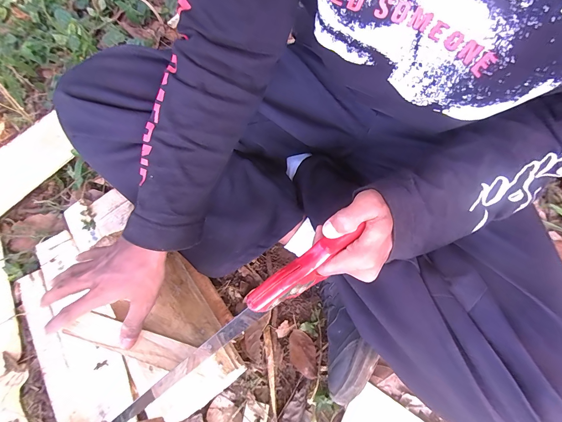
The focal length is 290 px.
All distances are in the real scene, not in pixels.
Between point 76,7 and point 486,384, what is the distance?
1117 millimetres

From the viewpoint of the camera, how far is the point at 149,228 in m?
0.31

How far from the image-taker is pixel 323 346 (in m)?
0.45

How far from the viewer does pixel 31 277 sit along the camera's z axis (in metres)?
0.46

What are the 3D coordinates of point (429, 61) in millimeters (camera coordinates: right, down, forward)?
(137, -138, 270)

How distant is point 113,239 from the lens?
425 millimetres

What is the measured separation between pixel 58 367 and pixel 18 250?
0.22 meters

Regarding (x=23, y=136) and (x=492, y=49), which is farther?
(x=23, y=136)

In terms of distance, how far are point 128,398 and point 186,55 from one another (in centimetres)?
43.8

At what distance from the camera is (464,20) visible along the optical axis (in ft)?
0.75

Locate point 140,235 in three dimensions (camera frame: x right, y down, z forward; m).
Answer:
(-0.152, 0.026, 0.317)

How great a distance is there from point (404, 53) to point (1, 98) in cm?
86.5

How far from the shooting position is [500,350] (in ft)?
0.84

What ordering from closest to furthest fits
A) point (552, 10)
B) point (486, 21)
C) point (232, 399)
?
point (552, 10) < point (486, 21) < point (232, 399)

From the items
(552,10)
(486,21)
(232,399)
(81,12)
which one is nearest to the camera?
(552,10)

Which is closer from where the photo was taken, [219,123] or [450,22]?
[450,22]

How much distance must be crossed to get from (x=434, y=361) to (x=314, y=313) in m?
0.21

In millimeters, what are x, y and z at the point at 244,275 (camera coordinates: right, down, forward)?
(-62, 110, 496)

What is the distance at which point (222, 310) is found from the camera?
44.1 centimetres

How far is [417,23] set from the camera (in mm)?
251

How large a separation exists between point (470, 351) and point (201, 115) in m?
0.35

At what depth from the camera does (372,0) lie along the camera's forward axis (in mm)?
241

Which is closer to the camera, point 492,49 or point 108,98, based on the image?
point 492,49
